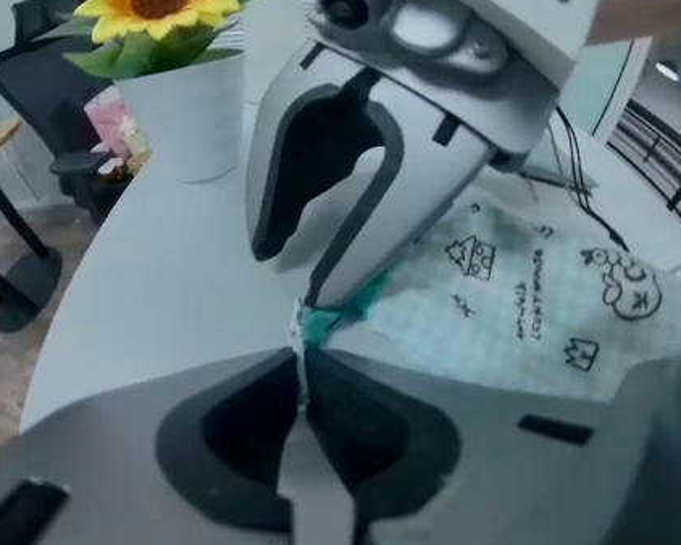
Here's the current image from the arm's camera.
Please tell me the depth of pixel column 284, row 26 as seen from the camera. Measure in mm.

208

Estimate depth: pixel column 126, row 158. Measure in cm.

64.0

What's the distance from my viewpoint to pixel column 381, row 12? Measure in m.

0.064

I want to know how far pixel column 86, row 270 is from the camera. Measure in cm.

11.7

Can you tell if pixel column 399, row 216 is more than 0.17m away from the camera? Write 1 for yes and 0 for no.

0

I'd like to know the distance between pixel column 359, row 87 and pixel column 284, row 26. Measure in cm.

25.9

